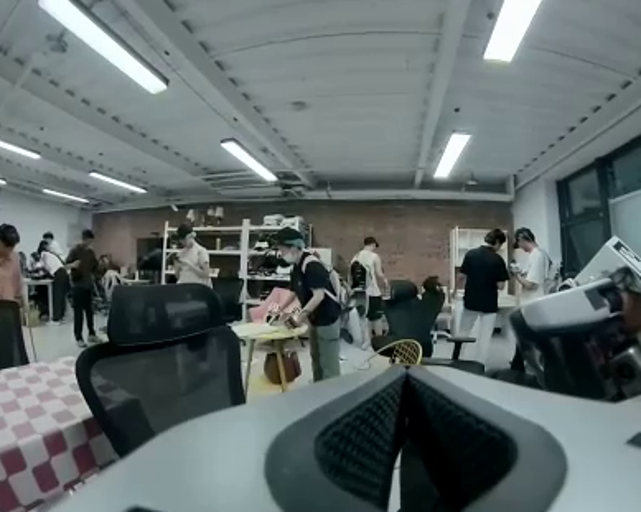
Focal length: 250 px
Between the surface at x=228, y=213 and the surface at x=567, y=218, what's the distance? ~623.1 centimetres
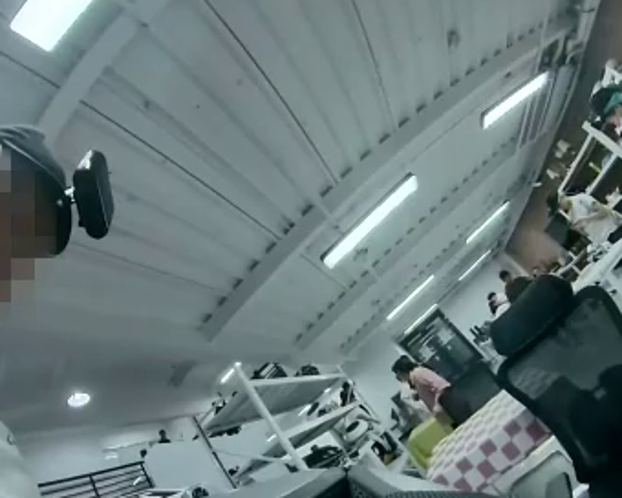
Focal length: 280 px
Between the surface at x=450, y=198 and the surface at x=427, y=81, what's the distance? ~216.5 centimetres
